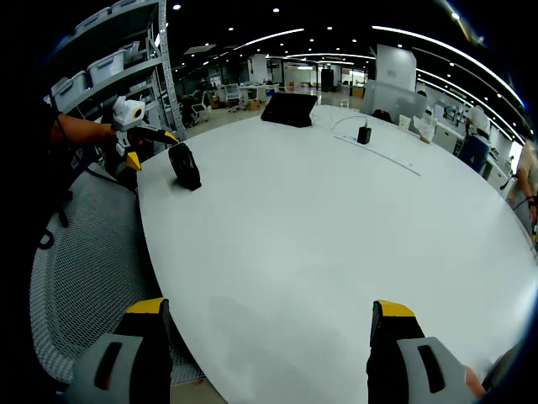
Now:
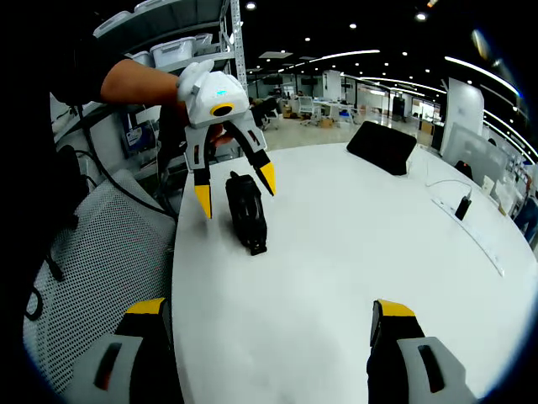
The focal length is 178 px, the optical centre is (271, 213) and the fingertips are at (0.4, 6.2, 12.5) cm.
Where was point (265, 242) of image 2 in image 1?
[199, 181]
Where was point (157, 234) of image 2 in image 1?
[127, 204]
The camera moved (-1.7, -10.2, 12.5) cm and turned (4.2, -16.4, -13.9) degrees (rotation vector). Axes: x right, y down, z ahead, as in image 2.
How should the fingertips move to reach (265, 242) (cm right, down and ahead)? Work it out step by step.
Same point in image 1: (199, 181)
Lens distortion: too large to triangulate
Depth ≈ 25.1 cm
Right of the camera = (x - centre x) × depth / focal length = (265 - 271) × 25.1 / 178 = -0.8 cm
Down from the camera = (y - centre y) × depth / focal length = (242 - 213) × 25.1 / 178 = 4.1 cm
From the fingertips = (right, down, depth) - fingertips = (-0.8, 4.1, 25.1) - (0.4, 6.2, 12.5) = (-1.2, -2.1, 12.6) cm
Would the fingertips close on that exact spot? no
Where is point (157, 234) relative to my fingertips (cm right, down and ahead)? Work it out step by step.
Same point in image 1: (127, 204)
Lens distortion: too large to triangulate
Depth ≈ 27.3 cm
Right of the camera ≈ -20.5 cm
Down from the camera ≈ 3.8 cm
From the fingertips = (right, down, depth) - fingertips = (-20.5, 3.8, 27.3) - (0.4, 6.2, 12.5) = (-20.9, -2.4, 14.8) cm
Would the fingertips close on that exact spot? no
